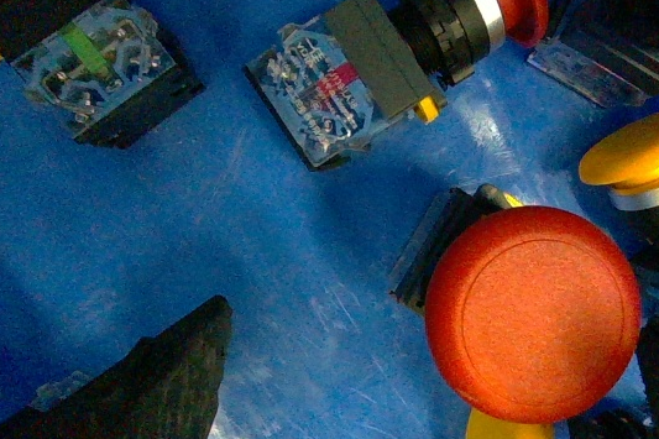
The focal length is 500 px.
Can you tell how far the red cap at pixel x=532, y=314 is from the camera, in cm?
approx. 8.0 cm

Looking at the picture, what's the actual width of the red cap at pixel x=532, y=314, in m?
approx. 0.036 m

